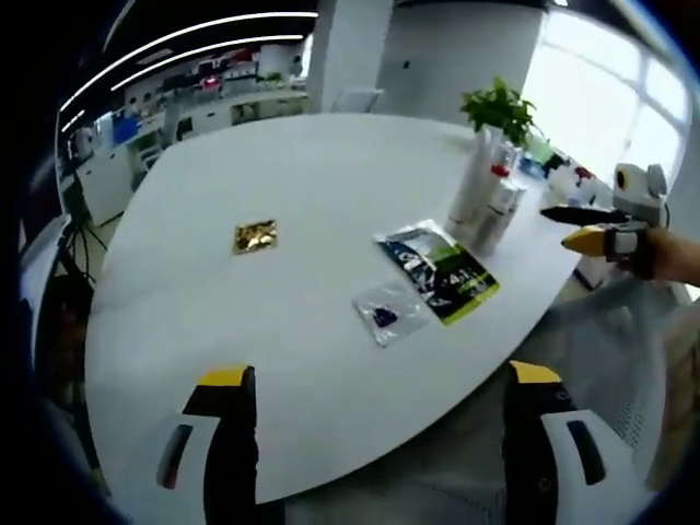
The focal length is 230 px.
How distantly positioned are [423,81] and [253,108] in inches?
117.02

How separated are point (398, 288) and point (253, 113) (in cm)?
454.9

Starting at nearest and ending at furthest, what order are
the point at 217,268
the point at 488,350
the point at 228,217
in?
the point at 488,350 < the point at 217,268 < the point at 228,217

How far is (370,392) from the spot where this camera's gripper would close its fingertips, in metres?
0.087

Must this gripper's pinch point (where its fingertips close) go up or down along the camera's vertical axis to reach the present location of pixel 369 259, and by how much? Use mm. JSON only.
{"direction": "up", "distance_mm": 62}

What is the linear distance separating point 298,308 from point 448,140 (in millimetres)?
979

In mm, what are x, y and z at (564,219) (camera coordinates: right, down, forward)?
(262, -68, 230)

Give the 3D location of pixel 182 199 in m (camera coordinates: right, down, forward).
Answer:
(-0.394, -0.144, 0.341)

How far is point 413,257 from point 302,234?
15.7cm

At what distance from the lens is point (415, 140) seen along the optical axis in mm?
756

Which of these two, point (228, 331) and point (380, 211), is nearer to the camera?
point (228, 331)

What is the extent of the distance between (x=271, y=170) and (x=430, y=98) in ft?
9.066

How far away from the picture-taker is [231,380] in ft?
0.261

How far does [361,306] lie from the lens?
248mm

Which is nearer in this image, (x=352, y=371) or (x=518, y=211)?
(x=352, y=371)

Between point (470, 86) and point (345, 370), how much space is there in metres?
2.856

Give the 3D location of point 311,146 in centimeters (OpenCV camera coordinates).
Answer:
(-17.3, -34.5, 56.9)

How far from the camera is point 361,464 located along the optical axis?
0.140 meters

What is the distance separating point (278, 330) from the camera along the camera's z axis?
0.699 feet

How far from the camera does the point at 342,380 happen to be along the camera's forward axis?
0.629 feet

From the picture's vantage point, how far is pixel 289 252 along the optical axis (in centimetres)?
28.8

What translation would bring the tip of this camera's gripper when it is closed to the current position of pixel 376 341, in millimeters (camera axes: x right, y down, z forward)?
(7, 22, 98)

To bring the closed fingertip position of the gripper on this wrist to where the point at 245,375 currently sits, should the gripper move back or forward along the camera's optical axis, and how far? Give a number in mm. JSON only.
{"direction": "back", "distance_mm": 39}

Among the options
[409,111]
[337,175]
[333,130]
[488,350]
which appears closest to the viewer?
[488,350]

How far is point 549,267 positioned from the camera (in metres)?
0.357

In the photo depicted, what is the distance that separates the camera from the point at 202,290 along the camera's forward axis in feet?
0.738

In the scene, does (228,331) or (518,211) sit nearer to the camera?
(228,331)
